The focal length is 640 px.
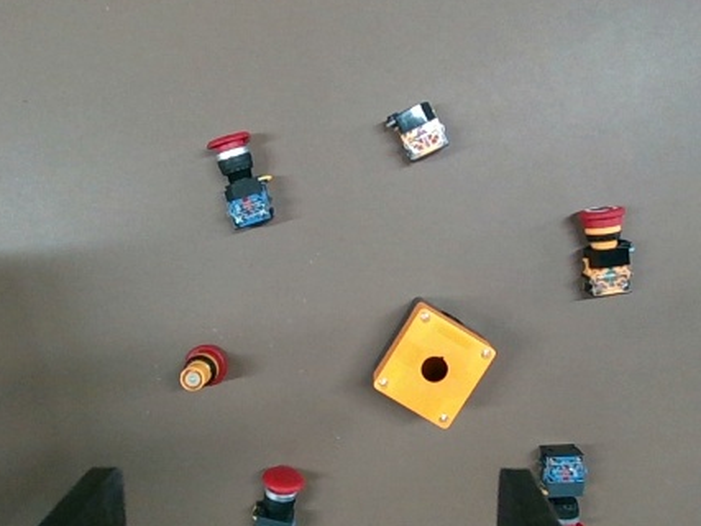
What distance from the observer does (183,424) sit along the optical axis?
1.932ft

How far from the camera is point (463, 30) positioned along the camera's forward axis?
1.784 feet

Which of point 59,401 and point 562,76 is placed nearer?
point 562,76

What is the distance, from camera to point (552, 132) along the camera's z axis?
0.55 m

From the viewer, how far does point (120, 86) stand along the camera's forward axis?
558mm

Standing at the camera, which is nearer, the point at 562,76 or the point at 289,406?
the point at 562,76

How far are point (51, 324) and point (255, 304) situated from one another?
0.19 metres

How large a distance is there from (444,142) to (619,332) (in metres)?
0.23

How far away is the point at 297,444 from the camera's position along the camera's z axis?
587 millimetres

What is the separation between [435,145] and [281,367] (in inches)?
9.44

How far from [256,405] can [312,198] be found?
0.20m

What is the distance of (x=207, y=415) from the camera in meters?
0.59

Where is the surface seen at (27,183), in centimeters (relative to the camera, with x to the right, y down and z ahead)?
(-28.7, -7.1, 57.0)

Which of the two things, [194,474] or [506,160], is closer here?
[506,160]

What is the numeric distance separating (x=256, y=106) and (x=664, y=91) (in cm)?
35.3

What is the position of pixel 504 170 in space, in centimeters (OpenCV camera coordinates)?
(13.5, -8.1, 55.5)

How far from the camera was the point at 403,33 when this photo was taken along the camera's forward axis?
21.49 inches

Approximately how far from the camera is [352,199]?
562mm

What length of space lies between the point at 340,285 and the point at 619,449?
30.0 cm

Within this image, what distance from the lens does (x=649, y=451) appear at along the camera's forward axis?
578 mm

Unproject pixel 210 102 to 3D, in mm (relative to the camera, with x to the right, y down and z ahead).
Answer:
(-121, -139, 557)
